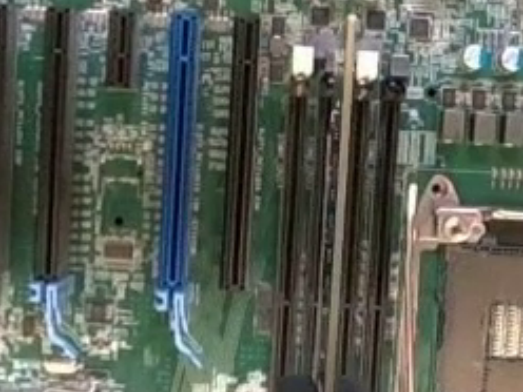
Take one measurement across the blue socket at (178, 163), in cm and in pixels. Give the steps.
True size ≈ 10.7 cm
Edge pixels: (178, 13), (178, 350)
Apparent size = 350 - 13 = 337 px
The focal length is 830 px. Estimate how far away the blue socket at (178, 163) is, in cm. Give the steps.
Distance from the camera = focal length * true size / apparent size = 830 * 10.7 / 337 = 26.4 cm
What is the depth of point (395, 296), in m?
0.280
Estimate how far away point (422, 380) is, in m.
0.281
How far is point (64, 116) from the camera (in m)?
0.268
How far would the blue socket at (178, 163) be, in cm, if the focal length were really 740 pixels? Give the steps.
Distance from the camera = focal length * true size / apparent size = 740 * 10.7 / 337 = 23.5 cm
